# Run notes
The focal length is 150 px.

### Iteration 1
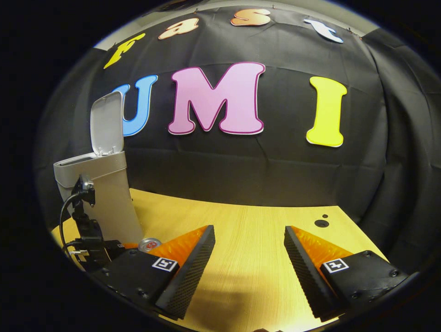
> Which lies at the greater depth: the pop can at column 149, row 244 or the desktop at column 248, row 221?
the desktop

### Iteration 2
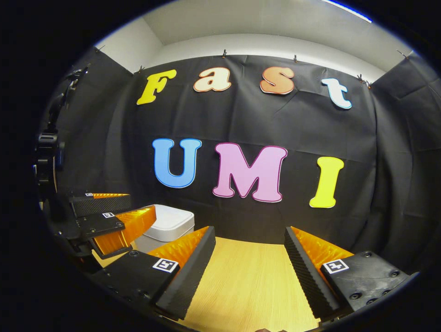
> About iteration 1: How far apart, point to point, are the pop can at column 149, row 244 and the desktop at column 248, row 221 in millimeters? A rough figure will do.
350 millimeters
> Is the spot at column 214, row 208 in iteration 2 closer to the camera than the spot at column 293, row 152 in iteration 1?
nope
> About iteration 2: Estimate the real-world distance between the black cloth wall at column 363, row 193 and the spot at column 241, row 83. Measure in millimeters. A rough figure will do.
1104 millimeters
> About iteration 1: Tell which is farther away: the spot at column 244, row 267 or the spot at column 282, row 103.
the spot at column 282, row 103
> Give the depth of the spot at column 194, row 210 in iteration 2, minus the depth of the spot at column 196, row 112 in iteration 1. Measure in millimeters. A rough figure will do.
335 millimeters
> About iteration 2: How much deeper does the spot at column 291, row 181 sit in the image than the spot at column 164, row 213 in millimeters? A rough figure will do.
163 millimeters
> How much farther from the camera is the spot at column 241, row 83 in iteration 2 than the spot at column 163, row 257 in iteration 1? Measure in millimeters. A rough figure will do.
676 millimeters
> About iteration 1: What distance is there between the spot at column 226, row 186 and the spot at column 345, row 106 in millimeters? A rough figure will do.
626 millimeters
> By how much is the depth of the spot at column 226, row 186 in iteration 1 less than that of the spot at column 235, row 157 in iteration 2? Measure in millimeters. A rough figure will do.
146 millimeters
